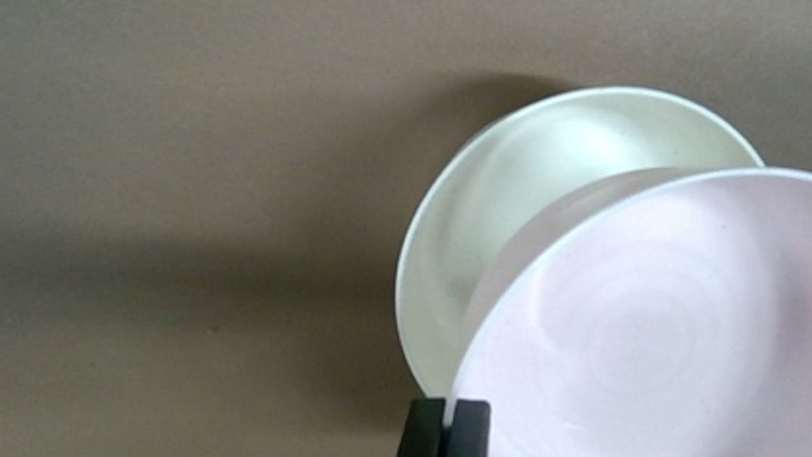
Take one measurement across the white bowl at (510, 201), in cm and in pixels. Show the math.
True span ≈ 11.5 cm
Edges: (396, 311), (684, 101)
Span in the image = √((684 - 396)² + (311 - 101)²) = 356 px
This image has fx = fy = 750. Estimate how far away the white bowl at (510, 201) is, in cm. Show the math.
Depth = focal length × true span / span in the image = 750 × 11.5 / 356 = 24.2 cm
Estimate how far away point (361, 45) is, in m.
0.226
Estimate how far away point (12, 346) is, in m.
0.232
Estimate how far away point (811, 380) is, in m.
0.189
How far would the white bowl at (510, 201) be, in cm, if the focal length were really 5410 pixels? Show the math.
Depth = focal length × true span / span in the image = 5410 × 11.5 / 356 = 174.8 cm
